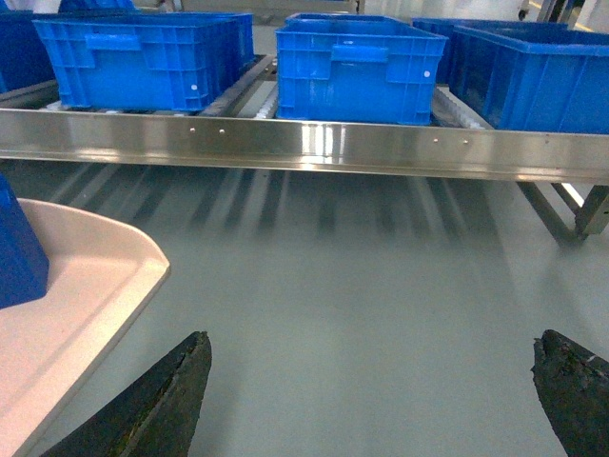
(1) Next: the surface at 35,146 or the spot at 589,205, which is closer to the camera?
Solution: surface at 35,146
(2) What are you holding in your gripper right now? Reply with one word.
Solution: Nothing
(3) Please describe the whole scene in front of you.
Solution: Several blue crates sit on a metal frame at the back, above a wide, smooth grey surface. At the left is a pale beige, curved-edged surface with a blue object on it. Two black gripper parts reach in from the bottom left and right.
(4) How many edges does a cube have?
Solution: A cube has twelve edges.
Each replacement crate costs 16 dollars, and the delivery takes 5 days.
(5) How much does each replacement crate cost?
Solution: 16 dollars
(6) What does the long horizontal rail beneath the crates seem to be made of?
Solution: It seems to be made of shiny metal.
